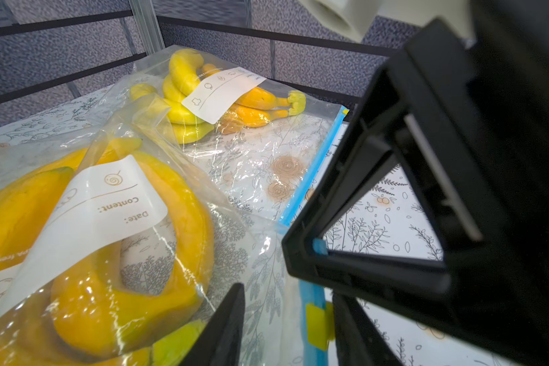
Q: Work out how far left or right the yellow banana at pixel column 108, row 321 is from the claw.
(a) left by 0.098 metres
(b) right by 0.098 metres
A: a
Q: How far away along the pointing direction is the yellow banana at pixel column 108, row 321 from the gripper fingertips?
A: 0.012 metres
